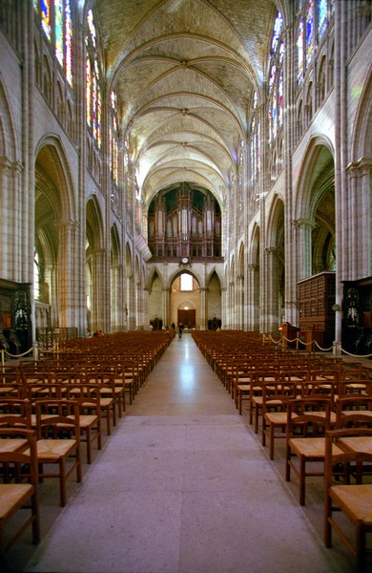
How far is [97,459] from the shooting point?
427 cm

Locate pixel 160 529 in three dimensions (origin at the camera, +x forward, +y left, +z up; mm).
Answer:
(2826, 185, -1772)

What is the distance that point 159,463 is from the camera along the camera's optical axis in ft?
13.4

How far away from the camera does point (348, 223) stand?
1245 cm

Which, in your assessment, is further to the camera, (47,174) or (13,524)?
(47,174)

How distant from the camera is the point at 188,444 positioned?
4.71 metres

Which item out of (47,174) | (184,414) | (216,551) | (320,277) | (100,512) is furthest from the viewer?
(47,174)

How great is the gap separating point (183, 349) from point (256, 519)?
782 inches

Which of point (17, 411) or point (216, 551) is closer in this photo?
point (216, 551)

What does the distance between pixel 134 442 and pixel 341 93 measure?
12858 millimetres

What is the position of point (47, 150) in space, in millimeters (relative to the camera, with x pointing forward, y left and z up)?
(16859, 6045, 5920)

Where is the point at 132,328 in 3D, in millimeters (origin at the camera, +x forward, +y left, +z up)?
(38500, 5360, -4222)

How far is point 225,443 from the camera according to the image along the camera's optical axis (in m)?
4.75

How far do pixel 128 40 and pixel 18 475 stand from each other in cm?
2725

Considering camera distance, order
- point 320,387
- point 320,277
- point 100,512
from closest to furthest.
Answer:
point 100,512 < point 320,387 < point 320,277

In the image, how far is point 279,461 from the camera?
420 cm

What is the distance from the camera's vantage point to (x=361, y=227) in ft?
39.7

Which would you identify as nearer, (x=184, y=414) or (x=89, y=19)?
(x=184, y=414)

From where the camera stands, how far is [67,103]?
1792cm

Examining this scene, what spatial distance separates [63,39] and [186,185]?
34.0 m

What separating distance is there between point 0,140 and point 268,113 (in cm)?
1850

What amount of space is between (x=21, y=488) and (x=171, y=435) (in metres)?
2.70

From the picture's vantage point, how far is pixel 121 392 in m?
6.64
